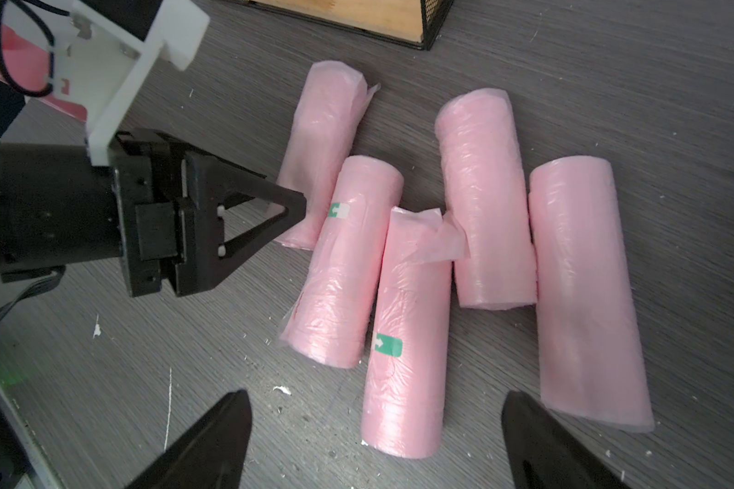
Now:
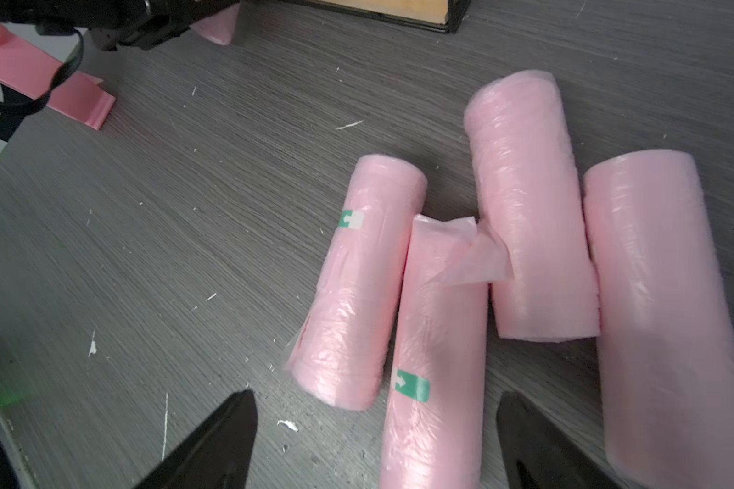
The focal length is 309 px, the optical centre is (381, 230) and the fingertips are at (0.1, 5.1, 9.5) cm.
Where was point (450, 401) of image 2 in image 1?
[419, 355]
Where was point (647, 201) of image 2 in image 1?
[573, 196]
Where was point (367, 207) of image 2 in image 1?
[352, 200]
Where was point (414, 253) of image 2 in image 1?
[391, 238]
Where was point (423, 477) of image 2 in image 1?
[396, 416]
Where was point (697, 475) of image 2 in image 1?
[600, 403]
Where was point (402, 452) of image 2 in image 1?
[380, 398]
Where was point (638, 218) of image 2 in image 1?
[566, 209]
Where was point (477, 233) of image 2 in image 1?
[442, 221]
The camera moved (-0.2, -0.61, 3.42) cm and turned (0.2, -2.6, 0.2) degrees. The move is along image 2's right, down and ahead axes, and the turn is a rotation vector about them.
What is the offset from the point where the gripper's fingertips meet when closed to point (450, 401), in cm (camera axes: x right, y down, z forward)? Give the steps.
Match in image 1: (419, 355)
Lens distortion: small
Corrected for the turn = (419, 355) rotated by (-0.2, 2.6, -0.2) degrees = (434, 357)
Disparity in y = 357 − 401 = -44 px
Pixels from centre = 357 − 230 = 127 px
Depth = (focal length × move down − pixels from centre × move ahead) / disparity = (309 × (-0.61) − 127 × 3.42) / (-44) = (-188.49 − 434.34) / (-44) = -622.83 / (-44) = 14.2 cm
Right of the camera ≈ 3.2 cm
Down from the camera ≈ 7.4 cm
Offset = (right, down, depth) − fingertips = (3.2, 7.4, 14.2) − (0.1, 5.1, 9.5) = (3.1, 2.3, 4.7) cm
Between the fingers? no
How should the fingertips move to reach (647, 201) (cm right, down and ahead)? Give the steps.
Match in image 1: (573, 196)
Lens distortion: small
Corrected for the turn = (573, 196) rotated by (-0.2, 2.6, -0.2) degrees = (593, 195)
Disparity in x = 593 − 647 = -54 px
Pixels from centre = 593 − 381 = 212 px
Depth = (focal length × move right − pixels from centre × move ahead) / disparity = (309 × (-0.2) − 212 × 3.42) / (-54) = (-61.8 − 725.04) / (-54) = -786.84 / (-54) = 14.6 cm
Right of the camera = (x − centre x) × depth / focal length = (647 − 381) × 14.6 / 309 = 12.6 cm
Down from the camera = (y − centre y) × depth / focal length = (201 − 230) × 14.6 / 309 = -1.4 cm
Offset = (right, down, depth) − fingertips = (12.6, -1.4, 14.6) − (0.1, 5.1, 9.5) = (12.5, -6.5, 5.1) cm
Between the fingers? no
